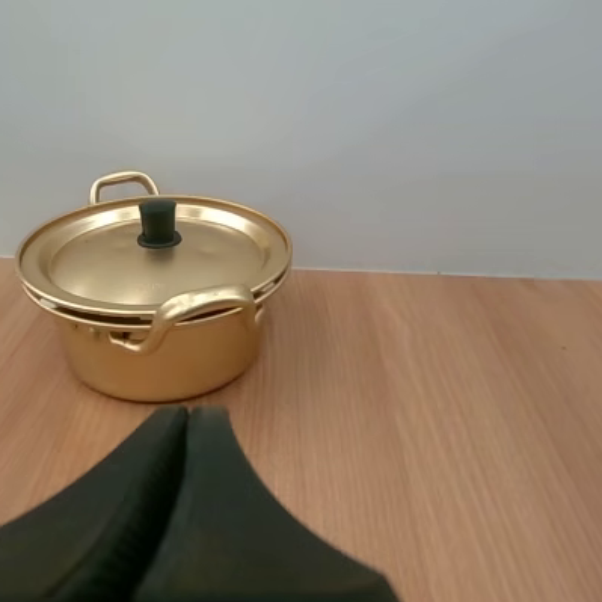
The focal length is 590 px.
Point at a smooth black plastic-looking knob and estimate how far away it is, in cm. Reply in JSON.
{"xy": [159, 215], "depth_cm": 35.6}
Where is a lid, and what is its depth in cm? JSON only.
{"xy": [115, 257], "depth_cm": 35.4}
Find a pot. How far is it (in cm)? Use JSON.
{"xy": [156, 284], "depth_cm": 32.2}
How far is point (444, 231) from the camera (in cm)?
48.2
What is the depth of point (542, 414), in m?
0.34
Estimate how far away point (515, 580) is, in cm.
25.1
